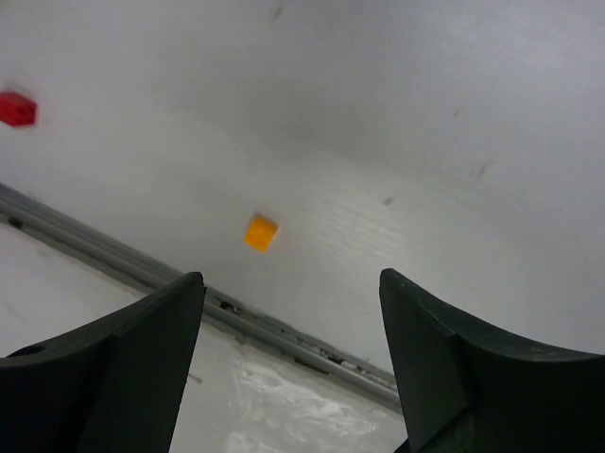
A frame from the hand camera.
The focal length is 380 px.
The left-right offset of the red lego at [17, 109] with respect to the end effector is 17.5 centimeters left.
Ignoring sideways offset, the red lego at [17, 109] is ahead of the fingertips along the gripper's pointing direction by 12.7 centimeters.
